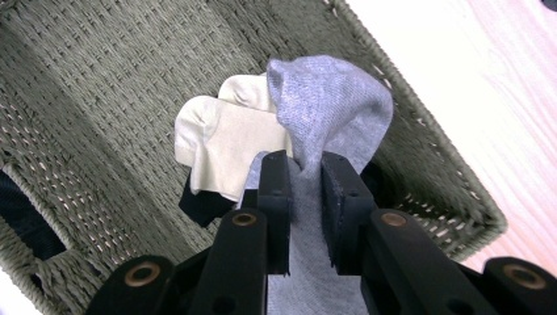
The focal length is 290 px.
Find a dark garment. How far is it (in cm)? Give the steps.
Pixel: (205, 206)
Edges: (195, 219), (210, 192)
Span in pixels = √((210 − 195)² + (219 − 192)²) = 31 px
Real span ≈ 2.8 cm
Distance = focal length × real span / span in pixels = 290 × 2.8 / 31 = 26.2 cm
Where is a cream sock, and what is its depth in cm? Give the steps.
Pixel: (225, 131)
Edges: (219, 191), (241, 106)
Span in pixels = √((241 − 219)² + (191 − 106)²) = 88 px
Real span ≈ 7.7 cm
Distance = focal length × real span / span in pixels = 290 × 7.7 / 88 = 25.4 cm
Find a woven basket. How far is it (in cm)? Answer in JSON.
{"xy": [107, 62], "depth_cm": 27.7}
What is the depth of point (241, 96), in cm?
25.2
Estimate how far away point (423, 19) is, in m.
0.266
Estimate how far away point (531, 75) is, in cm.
26.8
